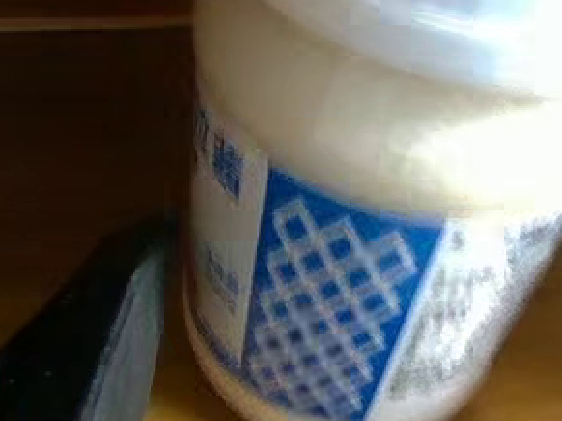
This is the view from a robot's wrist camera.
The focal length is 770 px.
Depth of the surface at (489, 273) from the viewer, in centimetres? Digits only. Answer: 9.5
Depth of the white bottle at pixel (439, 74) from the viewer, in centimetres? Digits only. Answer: 7.1
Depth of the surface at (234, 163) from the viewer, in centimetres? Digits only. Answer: 9.3
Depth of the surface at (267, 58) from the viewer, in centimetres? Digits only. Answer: 8.1
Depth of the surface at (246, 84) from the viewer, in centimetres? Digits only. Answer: 8.5
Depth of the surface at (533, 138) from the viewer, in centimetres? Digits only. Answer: 7.8
